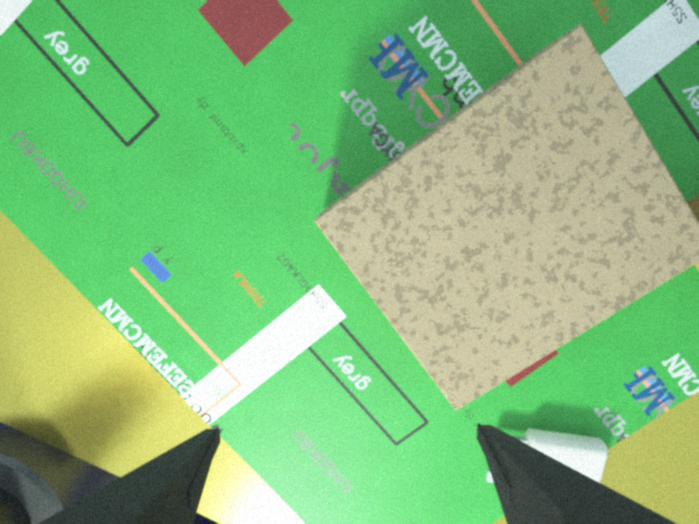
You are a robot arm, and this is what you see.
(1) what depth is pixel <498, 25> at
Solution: 21.5 cm
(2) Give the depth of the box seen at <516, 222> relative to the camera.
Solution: 19.1 cm
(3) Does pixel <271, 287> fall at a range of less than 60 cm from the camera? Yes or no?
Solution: yes
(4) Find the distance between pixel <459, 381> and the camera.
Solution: 20.8 cm
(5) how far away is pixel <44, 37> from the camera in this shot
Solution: 22.4 cm
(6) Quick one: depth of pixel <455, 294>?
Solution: 19.9 cm
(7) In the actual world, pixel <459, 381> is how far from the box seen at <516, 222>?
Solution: 7.5 cm
